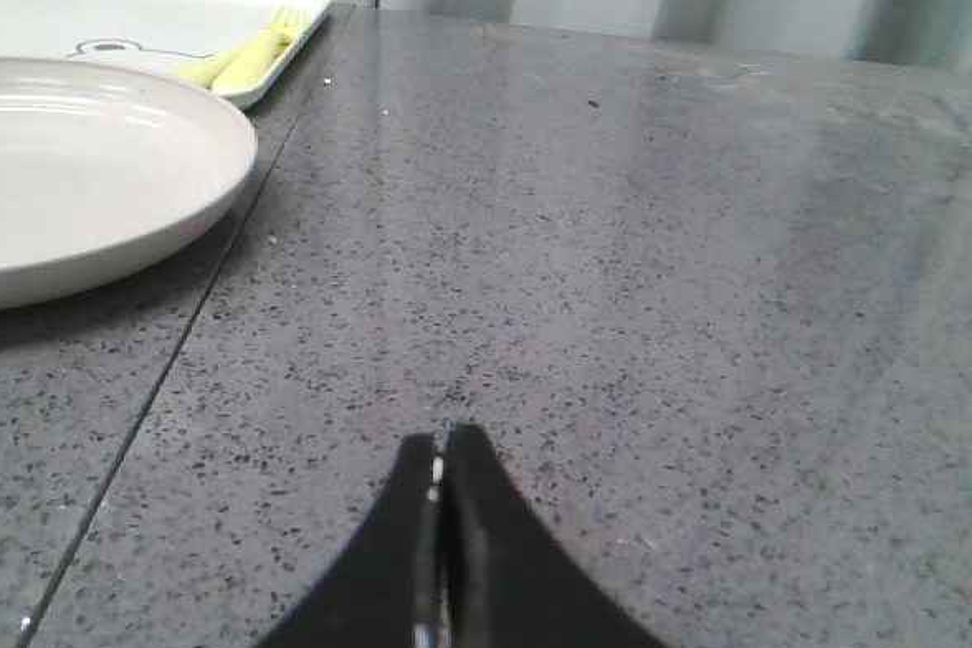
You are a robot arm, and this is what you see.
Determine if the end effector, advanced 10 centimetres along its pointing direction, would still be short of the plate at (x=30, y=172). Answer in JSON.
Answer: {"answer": true}
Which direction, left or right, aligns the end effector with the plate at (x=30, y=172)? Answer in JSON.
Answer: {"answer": "left"}
